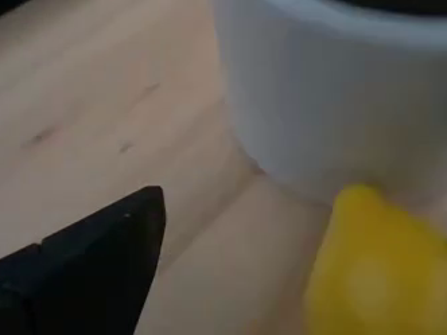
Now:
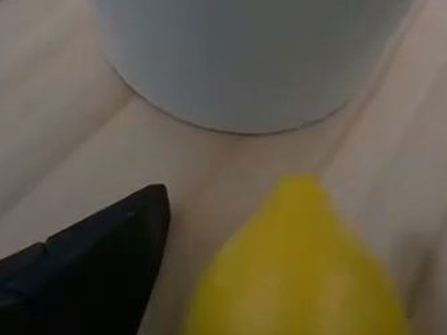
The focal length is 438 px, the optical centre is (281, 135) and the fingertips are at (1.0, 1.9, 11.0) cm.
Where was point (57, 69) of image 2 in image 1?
[195, 150]
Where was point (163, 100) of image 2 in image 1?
[282, 172]
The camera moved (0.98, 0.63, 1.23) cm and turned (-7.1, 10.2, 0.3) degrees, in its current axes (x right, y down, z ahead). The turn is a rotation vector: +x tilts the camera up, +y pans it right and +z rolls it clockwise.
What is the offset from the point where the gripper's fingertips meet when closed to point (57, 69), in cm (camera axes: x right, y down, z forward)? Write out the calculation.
Match in image 1: (195, 150)
Lens distortion: small
Corrected for the turn = (195, 150) rotated by (7.1, -10.2, -0.3) degrees = (110, 96)
Disparity in x = 110 − 57 = 53 px
Pixels from centre = 110 − 281 = -171 px
Depth = (focal length × move right − pixels from centre × move ahead) ÷ disparity = (438 × 0.98 − (-171) × 1.23) ÷ 53 = (429.24 − (-210.33)) ÷ 53 = 639.57 ÷ 53 = 12.1 cm
Right of the camera = (x − centre x) × depth ÷ focal length = (57 − 281) × 12.1 ÷ 438 = -6.2 cm
Down from the camera = (y − centre y) × depth ÷ focal length = (69 − 135) × 12.1 ÷ 438 = -1.8 cm
From the fingertips = (right, down, depth) − fingertips = (-6.2, -1.8, 12.1) − (1.0, 1.9, 11.0) = (-7.2, -3.7, 1.1) cm
Would closing now pinch that exact spot? no
